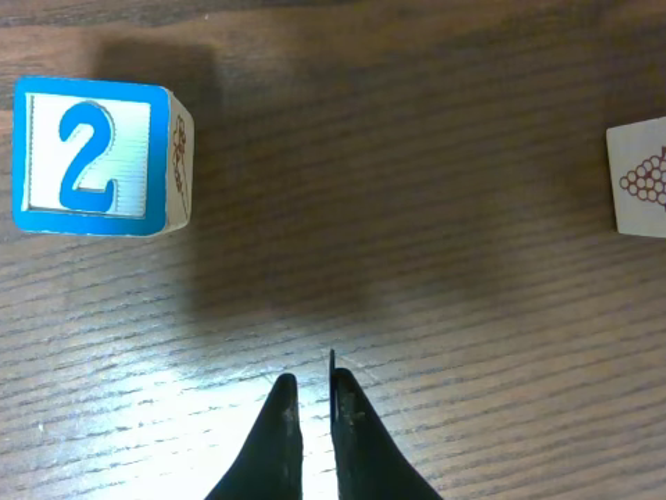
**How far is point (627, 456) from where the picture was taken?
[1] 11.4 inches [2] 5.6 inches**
[2] 5.6 inches

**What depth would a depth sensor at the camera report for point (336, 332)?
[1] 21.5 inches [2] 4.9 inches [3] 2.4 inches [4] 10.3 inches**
[2] 4.9 inches

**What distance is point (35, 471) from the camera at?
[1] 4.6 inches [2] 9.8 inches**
[1] 4.6 inches

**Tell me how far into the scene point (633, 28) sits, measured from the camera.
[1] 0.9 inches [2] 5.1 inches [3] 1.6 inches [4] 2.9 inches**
[2] 5.1 inches

